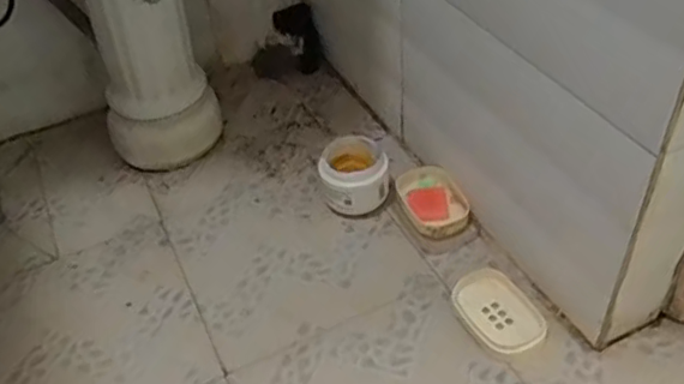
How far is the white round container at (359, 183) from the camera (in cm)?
100.2
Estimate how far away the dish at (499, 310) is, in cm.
84.5
